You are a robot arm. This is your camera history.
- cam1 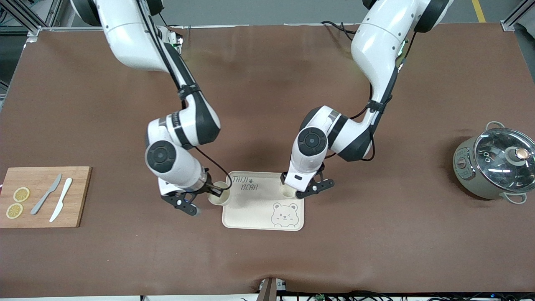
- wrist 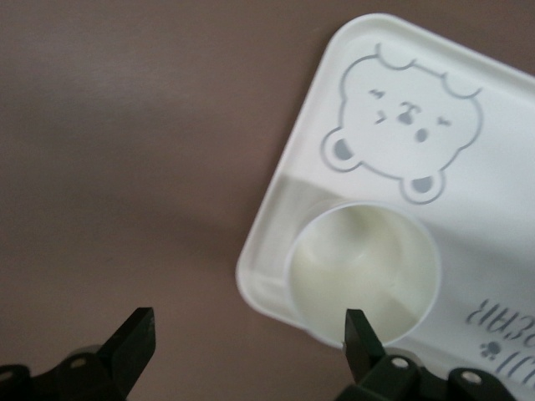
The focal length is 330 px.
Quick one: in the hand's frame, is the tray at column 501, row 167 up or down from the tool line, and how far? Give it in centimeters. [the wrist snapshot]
8 up

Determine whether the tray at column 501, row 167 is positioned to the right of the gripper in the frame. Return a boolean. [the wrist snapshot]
true

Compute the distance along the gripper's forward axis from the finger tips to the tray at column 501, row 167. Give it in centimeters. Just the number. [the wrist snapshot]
7

